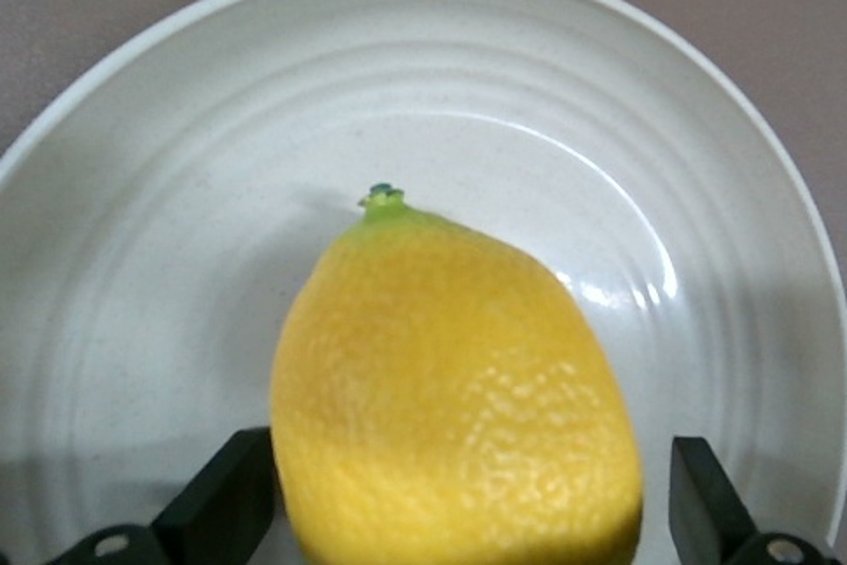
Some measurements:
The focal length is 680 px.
Query: my fingertips and the lemon at x=459, y=424: how far apart? Report lengths in inches. A rough figure will do.
Result: The lemon at x=459, y=424 sits 3 inches from the gripper's fingertips.
